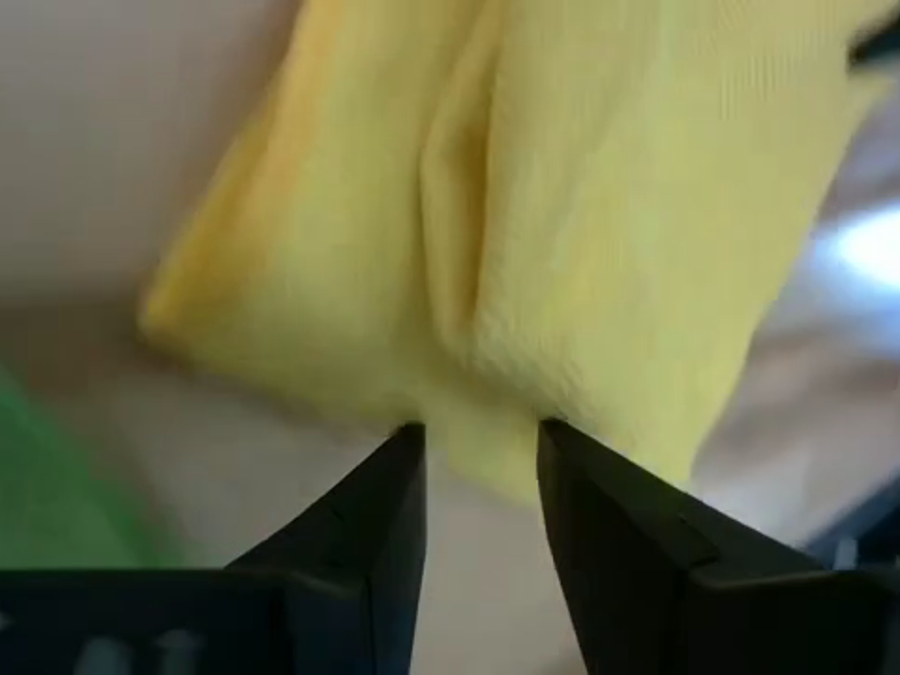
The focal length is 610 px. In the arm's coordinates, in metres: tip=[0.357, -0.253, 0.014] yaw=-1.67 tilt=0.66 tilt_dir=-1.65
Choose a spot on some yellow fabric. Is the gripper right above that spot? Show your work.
Yellow fabric: pixel (482, 254)
Where the gripper would land: (442, 428)
Gap right in the image ≈ 0.004 m
Gap up in the image ≈ 0.035 m
Image right, in the arm's axes = (cos(yaw), sin(yaw)) = (cos(-1.67), sin(-1.67)) = (-0.099, -0.995)
Image up, in the arm's axes = (-sin(yaw), cos(yaw)) = (0.995, -0.099)
Move = gap right × image right + gap up × image up = 0.004 × (-0.099, -0.995) + 0.035 × (0.995, -0.099) = (0.034, -0.007) m
Goal = tip + move = (0.357, -0.253) + (0.034, -0.007) = (0.391, -0.260) m
Distance to move = √(0.034² + (-0.007)²) = 0.035 m
Lined up (within 0.02 m)? 0.035 ≥ 0.02, so no
